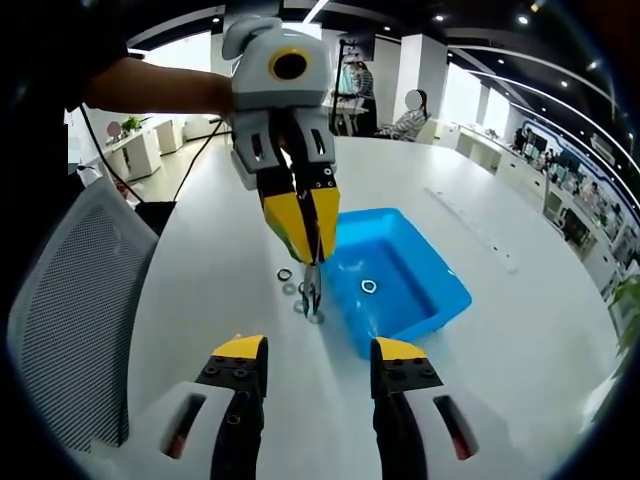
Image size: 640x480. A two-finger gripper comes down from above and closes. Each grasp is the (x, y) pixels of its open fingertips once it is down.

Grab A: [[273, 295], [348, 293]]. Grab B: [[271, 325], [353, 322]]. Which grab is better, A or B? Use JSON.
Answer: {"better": "A", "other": "misses"}

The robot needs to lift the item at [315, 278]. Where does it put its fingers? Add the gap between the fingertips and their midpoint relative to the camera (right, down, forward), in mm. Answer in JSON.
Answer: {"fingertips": [[289, 291], [334, 293]], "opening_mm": 36, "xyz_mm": [-8, 39, 169]}

